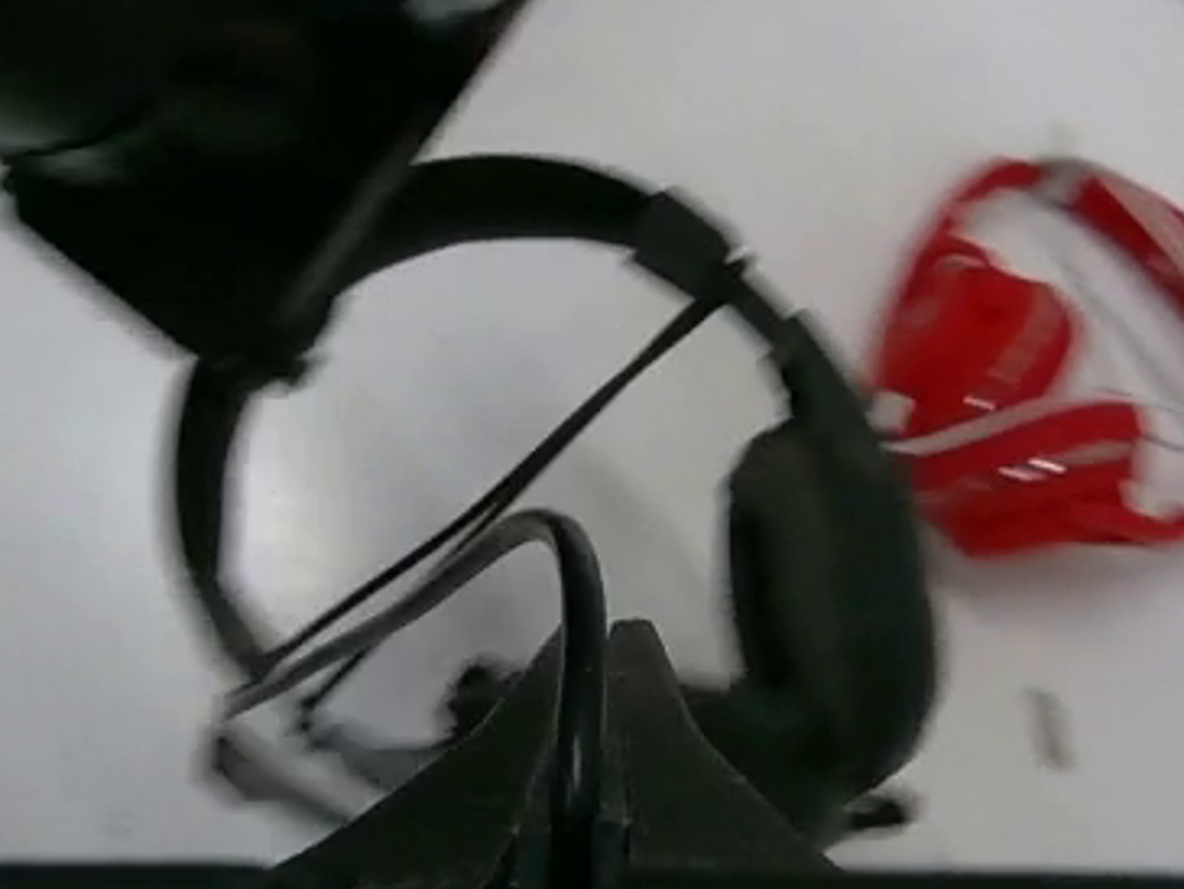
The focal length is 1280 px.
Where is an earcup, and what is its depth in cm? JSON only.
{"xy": [825, 536], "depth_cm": 30.7}
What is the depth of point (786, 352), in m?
0.332
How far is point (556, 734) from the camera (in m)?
0.103
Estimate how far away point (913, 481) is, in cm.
47.0
